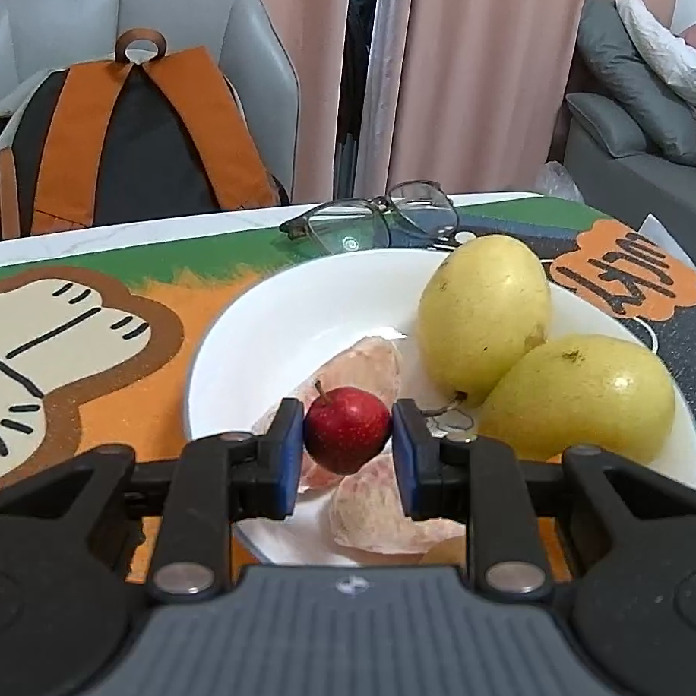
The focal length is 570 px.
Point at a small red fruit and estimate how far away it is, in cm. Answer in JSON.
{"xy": [346, 421], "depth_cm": 14.2}
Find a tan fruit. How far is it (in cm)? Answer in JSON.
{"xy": [599, 390], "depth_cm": 18.3}
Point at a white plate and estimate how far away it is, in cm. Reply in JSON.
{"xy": [308, 311], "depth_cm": 25.4}
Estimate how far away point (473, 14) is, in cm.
152.2
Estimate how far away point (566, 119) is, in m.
1.935
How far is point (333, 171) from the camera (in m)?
1.719
